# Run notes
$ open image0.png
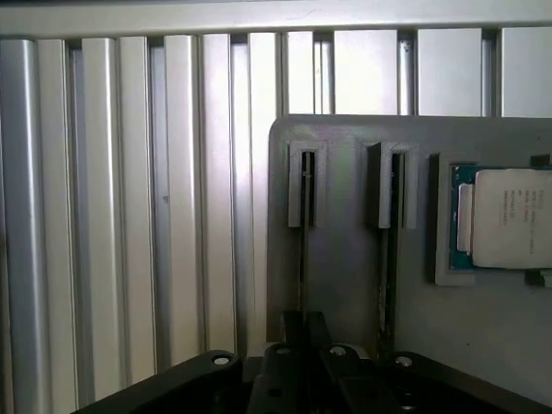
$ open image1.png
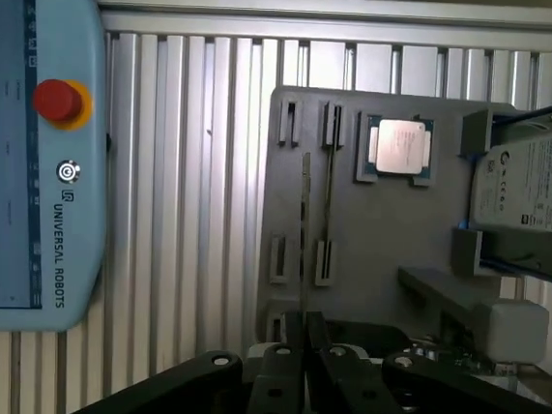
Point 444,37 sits 32.3 centimeters from the camera.
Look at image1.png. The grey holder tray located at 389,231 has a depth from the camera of 32.1 centimeters.
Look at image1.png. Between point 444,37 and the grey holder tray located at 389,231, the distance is 17.1 centimeters.
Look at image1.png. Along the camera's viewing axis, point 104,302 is 32.3 centimeters out.
